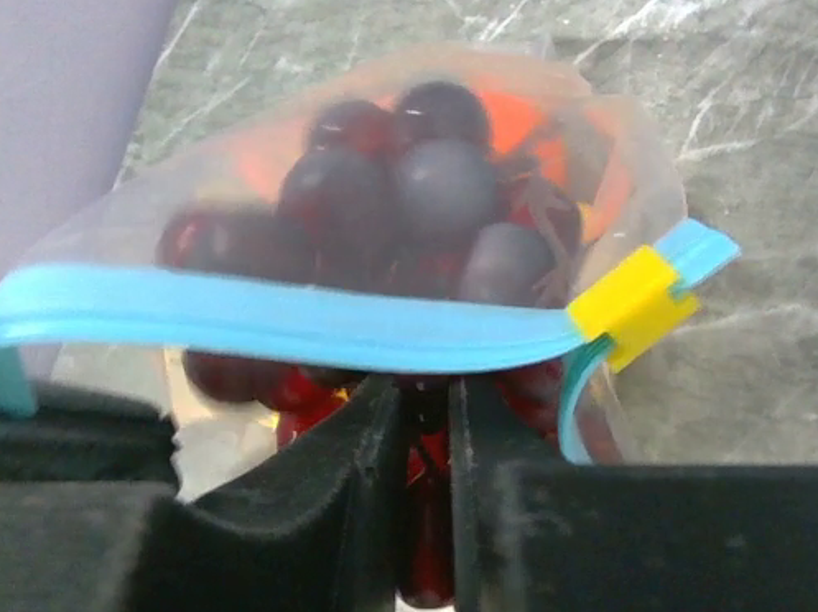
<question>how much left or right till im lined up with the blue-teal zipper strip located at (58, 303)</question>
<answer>left 4.8 centimetres</answer>
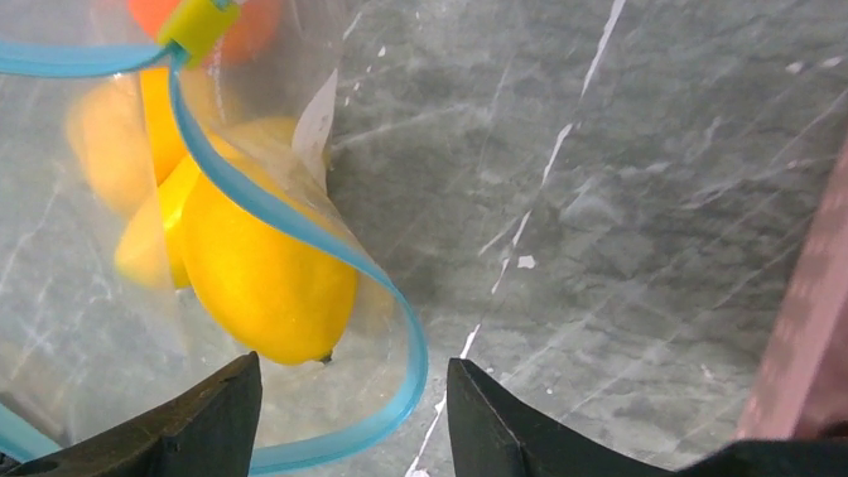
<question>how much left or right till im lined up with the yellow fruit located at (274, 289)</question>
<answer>left 3.0 centimetres</answer>
